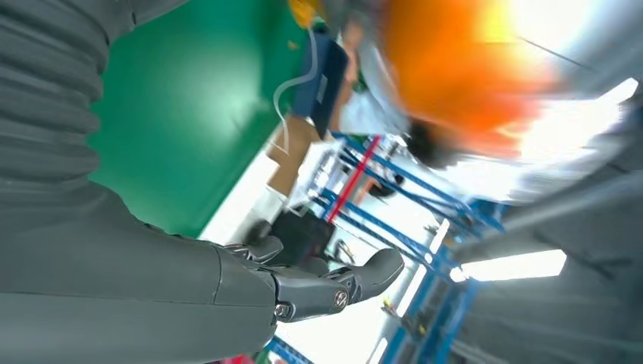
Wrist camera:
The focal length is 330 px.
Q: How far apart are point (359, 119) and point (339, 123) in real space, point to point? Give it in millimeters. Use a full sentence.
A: distance from point (359, 119) to point (339, 123) is roughly 76 millimeters
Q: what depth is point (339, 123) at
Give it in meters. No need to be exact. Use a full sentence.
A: Point (339, 123) appears at a camera distance of 1.15 meters.
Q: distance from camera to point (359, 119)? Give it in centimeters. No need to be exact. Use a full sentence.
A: In camera coordinates, point (359, 119) has a depth of 111 centimeters.
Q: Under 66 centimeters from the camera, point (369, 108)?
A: No.
